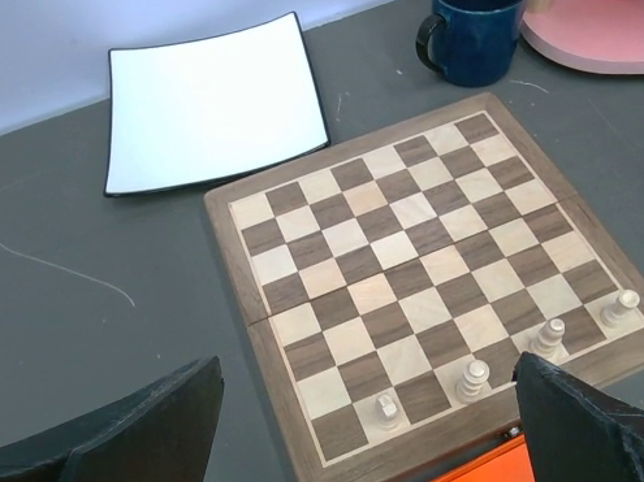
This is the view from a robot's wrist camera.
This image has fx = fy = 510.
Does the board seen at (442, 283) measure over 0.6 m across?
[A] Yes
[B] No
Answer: [B] No
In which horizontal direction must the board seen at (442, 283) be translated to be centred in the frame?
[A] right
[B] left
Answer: [B] left
